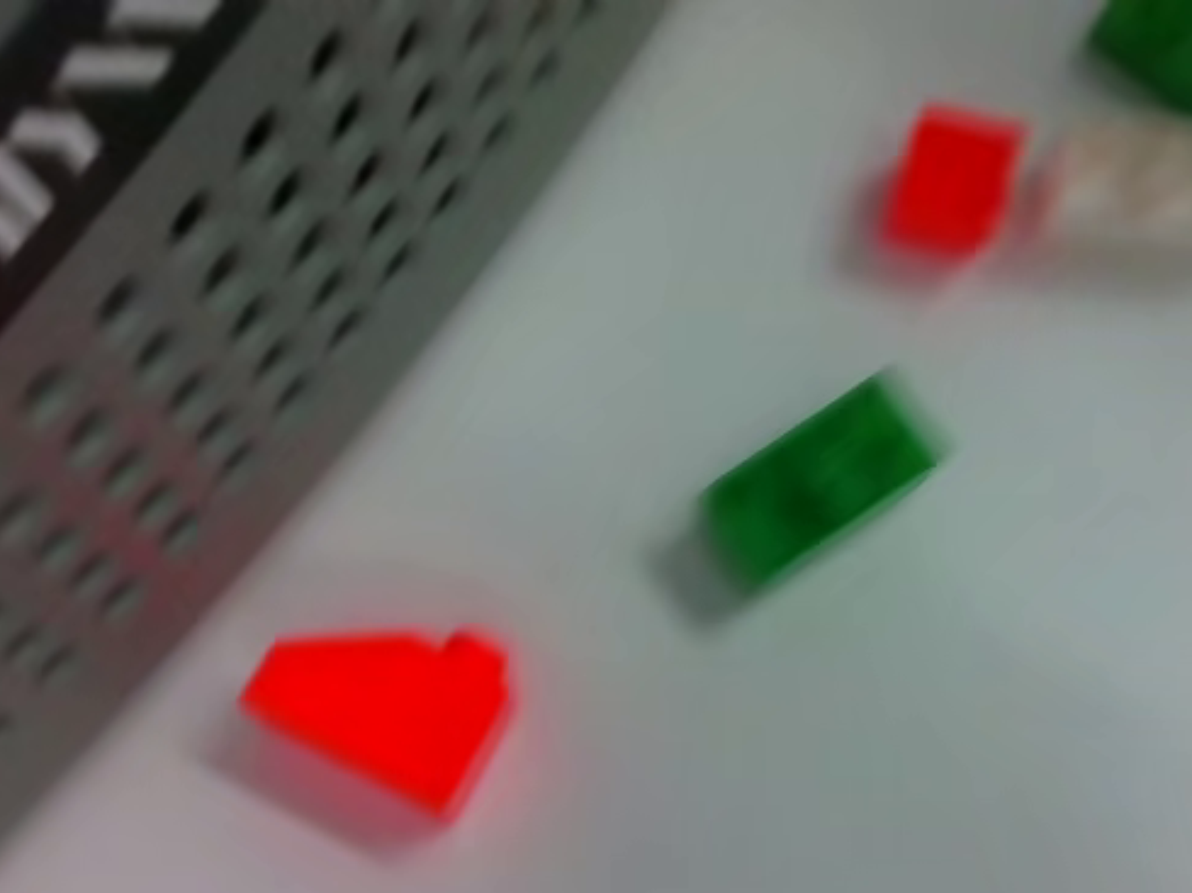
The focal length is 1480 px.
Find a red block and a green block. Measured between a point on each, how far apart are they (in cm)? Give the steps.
Red block: pixel (397, 706), depth ≈ 19.8 cm
Green block: pixel (850, 461), depth ≈ 21.0 cm
Gap in the image plane ≈ 7.1 cm
Depth gap = 21.0 - 19.8 = 1.2 cm
Straight-line distance = √(gap in the image plane² + depth gap²) = √(7.1² + 1.2²) = 7.2 cm
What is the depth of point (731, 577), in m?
0.217
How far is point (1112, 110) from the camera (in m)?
0.232
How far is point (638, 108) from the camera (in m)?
0.233
